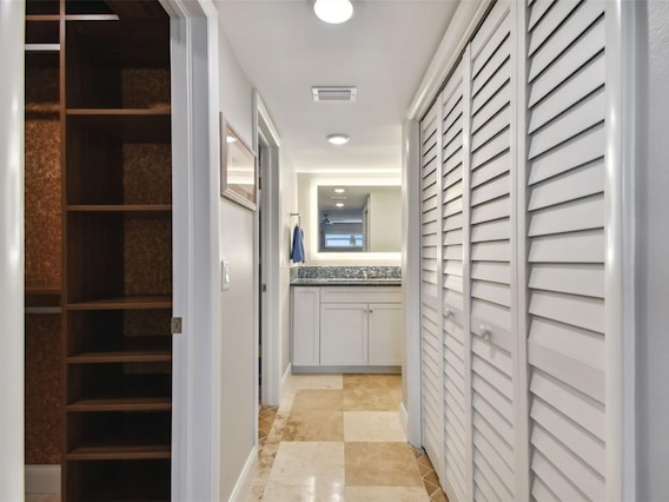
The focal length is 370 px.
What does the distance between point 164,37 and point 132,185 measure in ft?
2.16

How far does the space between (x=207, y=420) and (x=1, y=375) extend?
3.16ft

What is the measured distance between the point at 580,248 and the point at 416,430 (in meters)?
1.90

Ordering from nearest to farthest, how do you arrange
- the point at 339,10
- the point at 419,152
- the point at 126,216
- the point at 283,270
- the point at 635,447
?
the point at 635,447
the point at 339,10
the point at 126,216
the point at 419,152
the point at 283,270

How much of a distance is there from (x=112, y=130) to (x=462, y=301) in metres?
1.62

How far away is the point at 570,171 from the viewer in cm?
80

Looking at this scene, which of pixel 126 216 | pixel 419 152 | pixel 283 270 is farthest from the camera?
pixel 283 270

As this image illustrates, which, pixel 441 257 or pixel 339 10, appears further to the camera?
pixel 441 257

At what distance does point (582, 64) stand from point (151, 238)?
173 cm

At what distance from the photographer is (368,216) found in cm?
430

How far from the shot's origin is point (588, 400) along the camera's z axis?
0.75 m

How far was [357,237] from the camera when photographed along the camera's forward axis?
4.27m

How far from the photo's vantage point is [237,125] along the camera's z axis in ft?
5.87

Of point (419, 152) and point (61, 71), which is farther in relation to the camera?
point (419, 152)

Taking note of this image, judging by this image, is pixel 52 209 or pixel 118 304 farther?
pixel 52 209

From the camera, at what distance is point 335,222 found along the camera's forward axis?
4306 mm

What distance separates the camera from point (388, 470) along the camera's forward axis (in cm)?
205

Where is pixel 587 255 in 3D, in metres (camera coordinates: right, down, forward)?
(0.51, 0.01, 0.74)

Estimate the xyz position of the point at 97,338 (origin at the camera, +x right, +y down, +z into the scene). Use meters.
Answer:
(-1.00, 0.37, 1.60)

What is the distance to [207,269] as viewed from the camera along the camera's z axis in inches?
53.2

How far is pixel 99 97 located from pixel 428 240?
5.67 feet

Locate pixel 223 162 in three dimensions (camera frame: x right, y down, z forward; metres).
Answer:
(-0.44, -0.35, 1.49)

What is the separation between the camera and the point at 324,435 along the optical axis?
2463 mm
